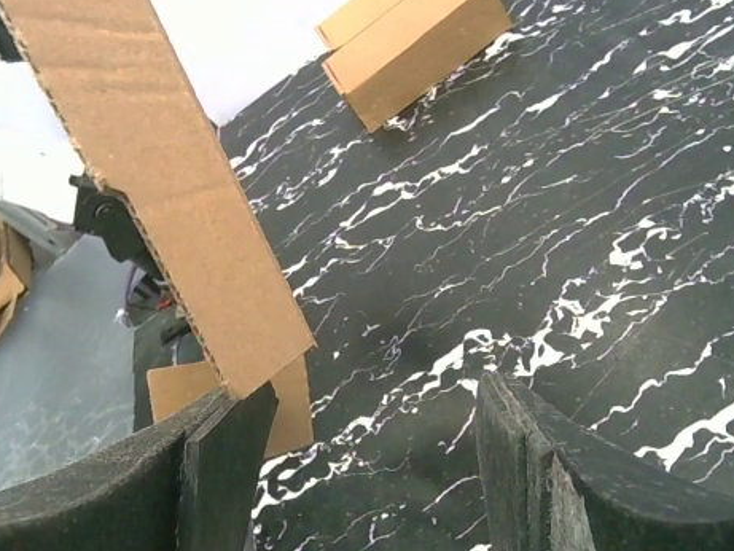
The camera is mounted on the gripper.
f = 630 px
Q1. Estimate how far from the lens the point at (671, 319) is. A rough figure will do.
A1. 36 centimetres

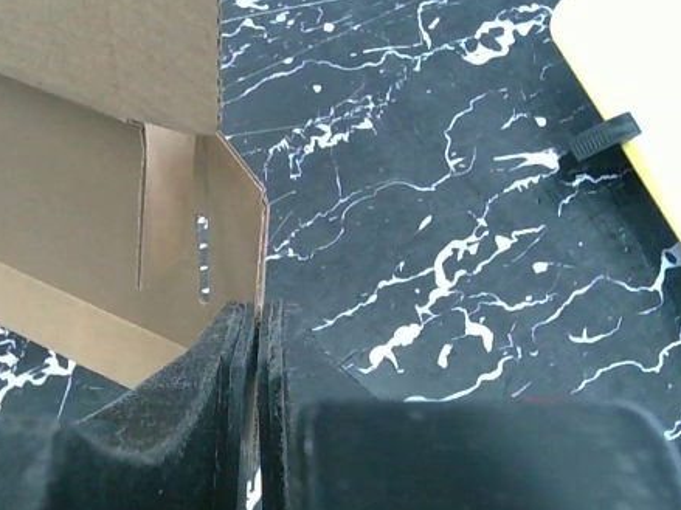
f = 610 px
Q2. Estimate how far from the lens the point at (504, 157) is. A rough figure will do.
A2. 33 centimetres

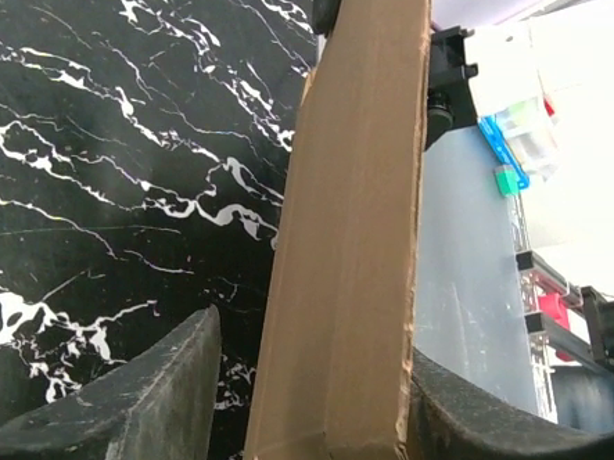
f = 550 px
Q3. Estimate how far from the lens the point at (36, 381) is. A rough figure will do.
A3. 27 centimetres

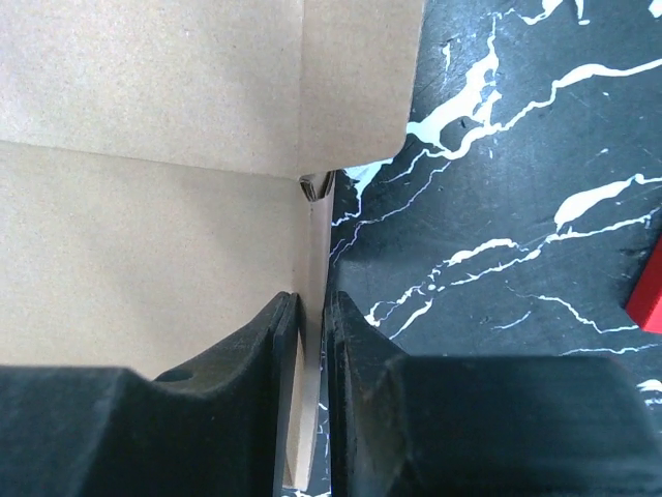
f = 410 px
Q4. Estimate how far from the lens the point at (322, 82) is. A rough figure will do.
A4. 10 centimetres

